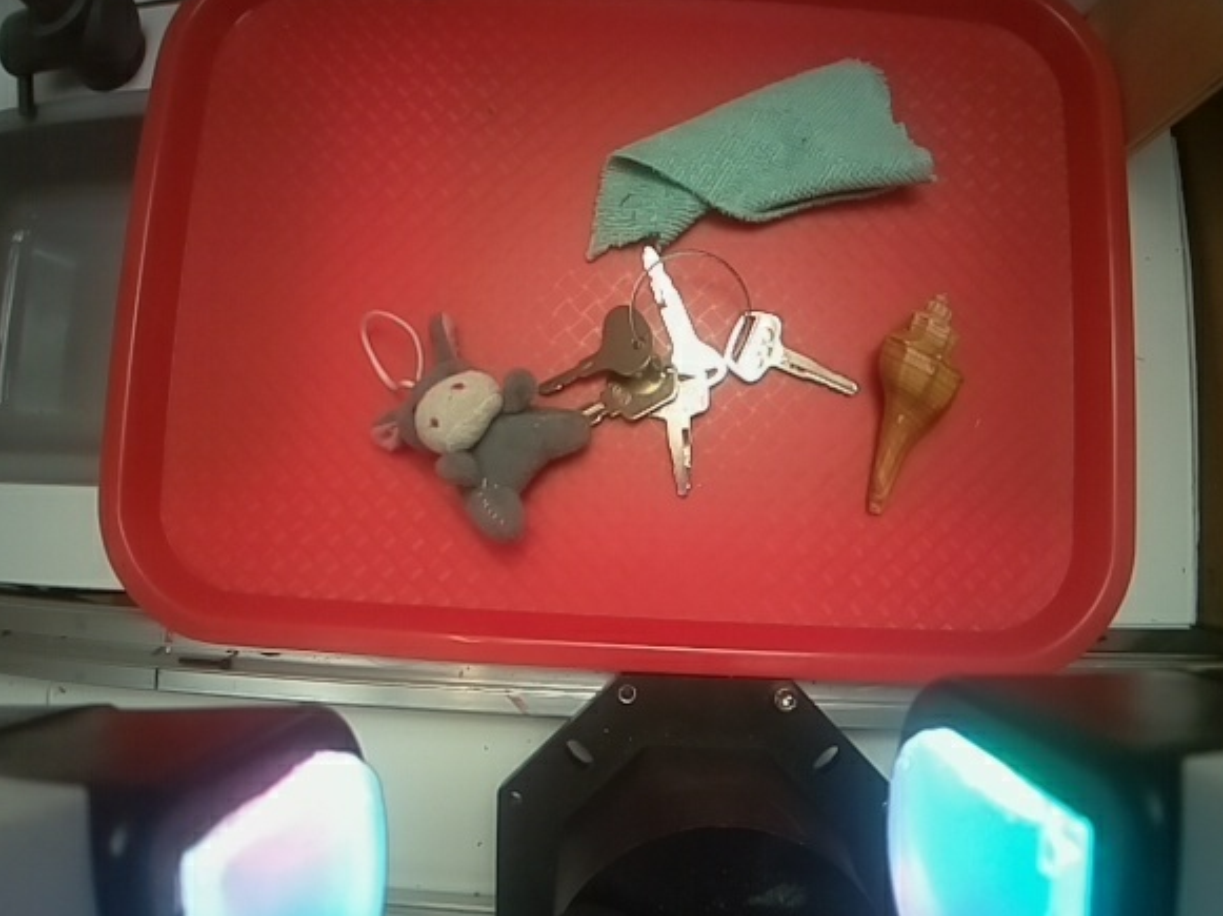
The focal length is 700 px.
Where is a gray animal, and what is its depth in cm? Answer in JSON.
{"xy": [491, 441], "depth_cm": 25.1}
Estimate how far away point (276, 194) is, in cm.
29.5
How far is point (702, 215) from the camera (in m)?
0.29
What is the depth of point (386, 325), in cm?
29.0
